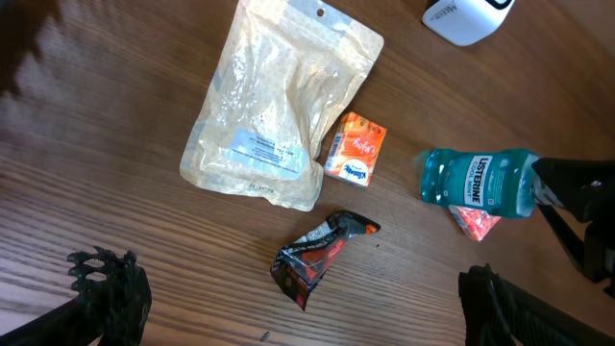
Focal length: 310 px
Input: How long is the bottle at 479,181 in reality? [centimeters]
Output: 12.9
Input: Planning a pinch grasp on the bottle at 479,181: how wide is it? [centimeters]
Output: 6.4
